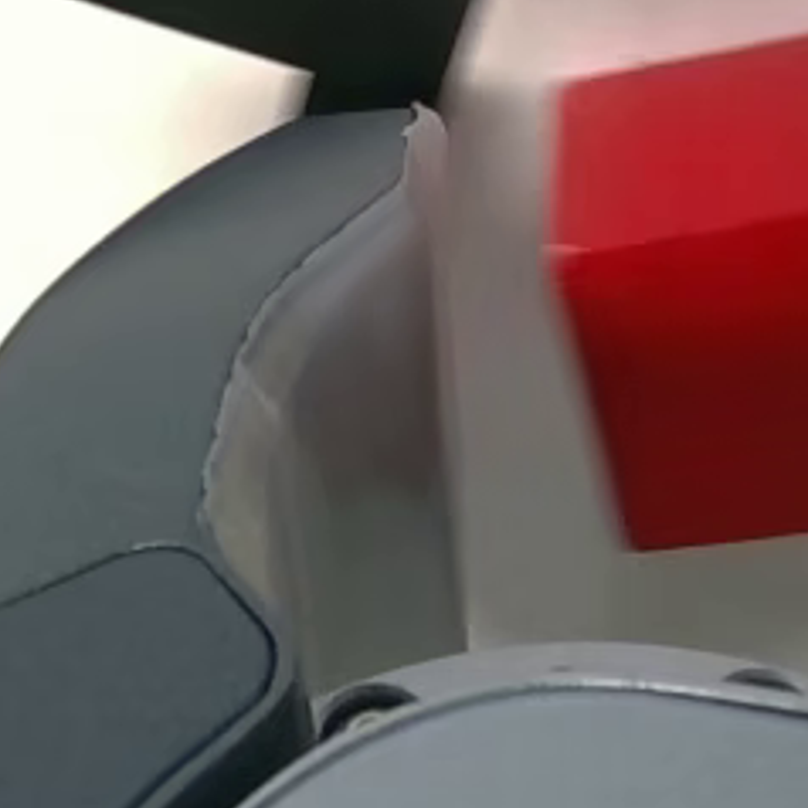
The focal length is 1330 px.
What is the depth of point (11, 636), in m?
0.071
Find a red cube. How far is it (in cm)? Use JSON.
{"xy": [762, 208], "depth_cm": 12.2}
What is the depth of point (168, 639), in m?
0.070
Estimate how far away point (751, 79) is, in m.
0.147
